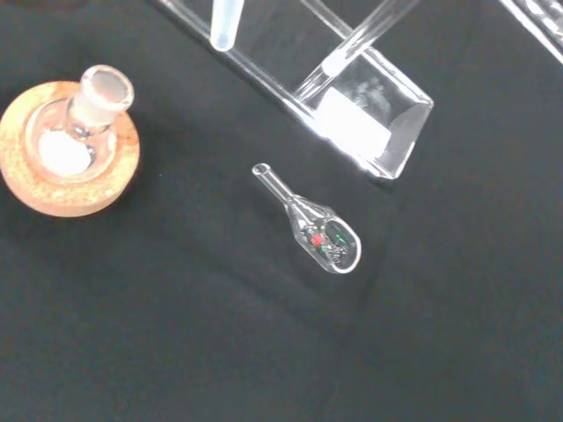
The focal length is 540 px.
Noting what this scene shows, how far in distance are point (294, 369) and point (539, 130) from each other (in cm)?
37.1

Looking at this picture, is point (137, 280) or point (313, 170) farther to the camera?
point (313, 170)

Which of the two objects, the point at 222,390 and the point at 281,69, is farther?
the point at 281,69

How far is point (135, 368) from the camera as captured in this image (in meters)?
0.34

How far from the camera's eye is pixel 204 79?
407mm

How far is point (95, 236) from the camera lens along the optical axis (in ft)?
1.14

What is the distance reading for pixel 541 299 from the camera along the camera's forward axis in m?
0.51

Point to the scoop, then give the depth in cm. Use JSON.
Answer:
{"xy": [315, 228], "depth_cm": 40.2}

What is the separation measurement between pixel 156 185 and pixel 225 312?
10.1cm

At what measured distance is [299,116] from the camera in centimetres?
43.8

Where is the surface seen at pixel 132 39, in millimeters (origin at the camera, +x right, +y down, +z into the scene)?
(-109, -125, 389)

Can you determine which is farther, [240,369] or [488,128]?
[488,128]

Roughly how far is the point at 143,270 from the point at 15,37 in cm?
17.4

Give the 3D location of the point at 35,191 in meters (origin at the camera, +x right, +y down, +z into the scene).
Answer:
(-0.146, -0.012, 0.318)

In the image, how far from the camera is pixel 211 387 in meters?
0.36

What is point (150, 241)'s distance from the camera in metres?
0.36

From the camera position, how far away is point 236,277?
0.38 metres

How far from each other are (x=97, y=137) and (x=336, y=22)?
0.809 feet
